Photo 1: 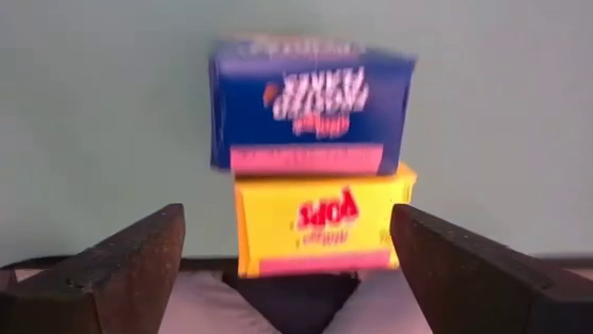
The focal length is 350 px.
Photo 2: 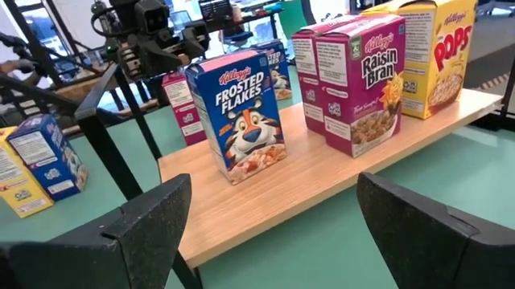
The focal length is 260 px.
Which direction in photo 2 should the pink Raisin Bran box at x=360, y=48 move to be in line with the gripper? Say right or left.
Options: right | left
left
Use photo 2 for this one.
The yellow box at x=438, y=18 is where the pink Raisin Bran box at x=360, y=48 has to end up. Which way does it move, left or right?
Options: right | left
right
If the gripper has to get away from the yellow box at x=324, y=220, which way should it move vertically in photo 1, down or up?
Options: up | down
up
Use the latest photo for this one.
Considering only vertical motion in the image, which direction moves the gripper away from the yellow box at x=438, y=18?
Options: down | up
down
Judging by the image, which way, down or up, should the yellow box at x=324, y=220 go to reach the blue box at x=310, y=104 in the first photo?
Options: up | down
up
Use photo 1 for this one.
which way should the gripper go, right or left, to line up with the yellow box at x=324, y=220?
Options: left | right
right
